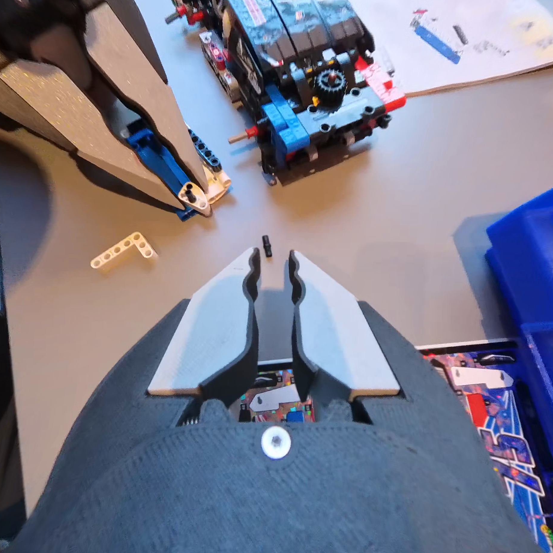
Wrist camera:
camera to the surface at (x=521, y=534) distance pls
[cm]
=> 4.2 centimeters
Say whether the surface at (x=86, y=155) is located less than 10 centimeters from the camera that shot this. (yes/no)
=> No
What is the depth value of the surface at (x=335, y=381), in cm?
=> 6.6 centimeters
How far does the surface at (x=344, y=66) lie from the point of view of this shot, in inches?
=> 6.2 inches
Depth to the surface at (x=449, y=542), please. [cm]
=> 3.8 centimeters
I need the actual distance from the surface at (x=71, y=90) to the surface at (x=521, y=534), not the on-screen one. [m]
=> 0.226 meters
